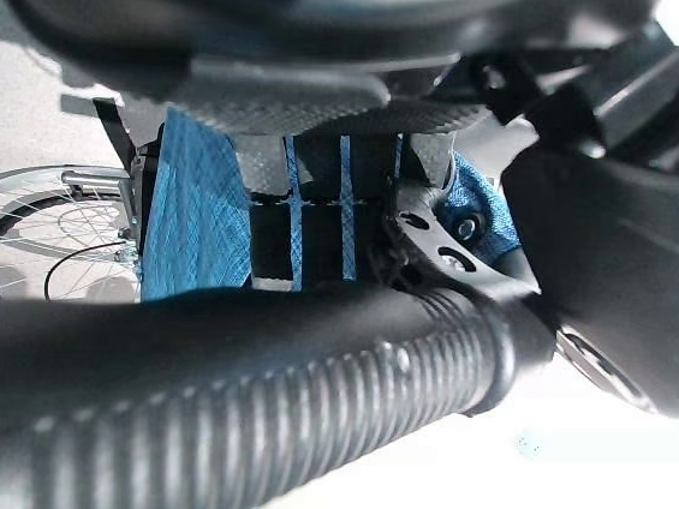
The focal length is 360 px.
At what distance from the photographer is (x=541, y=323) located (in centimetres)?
7.9

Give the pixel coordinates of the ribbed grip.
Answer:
(258,426)

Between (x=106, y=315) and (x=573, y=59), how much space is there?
0.075 metres

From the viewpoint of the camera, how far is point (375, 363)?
0.181 feet

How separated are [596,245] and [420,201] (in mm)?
52

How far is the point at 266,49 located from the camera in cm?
5.2

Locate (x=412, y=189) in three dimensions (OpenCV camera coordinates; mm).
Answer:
(23, -20, 114)

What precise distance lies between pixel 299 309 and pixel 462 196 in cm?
9.2

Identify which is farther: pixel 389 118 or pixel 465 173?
pixel 465 173

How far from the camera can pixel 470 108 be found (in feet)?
0.231

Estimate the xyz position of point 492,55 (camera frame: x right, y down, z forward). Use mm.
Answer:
(23, -30, 56)

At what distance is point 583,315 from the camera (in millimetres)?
78

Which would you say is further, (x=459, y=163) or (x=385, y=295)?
(x=459, y=163)

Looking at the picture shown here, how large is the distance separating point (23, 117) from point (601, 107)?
86.3 cm

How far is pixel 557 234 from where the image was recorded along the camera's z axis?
0.237ft

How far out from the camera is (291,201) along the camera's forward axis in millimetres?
120

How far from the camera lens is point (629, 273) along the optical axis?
2.50 inches

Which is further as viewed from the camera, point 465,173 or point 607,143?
point 465,173
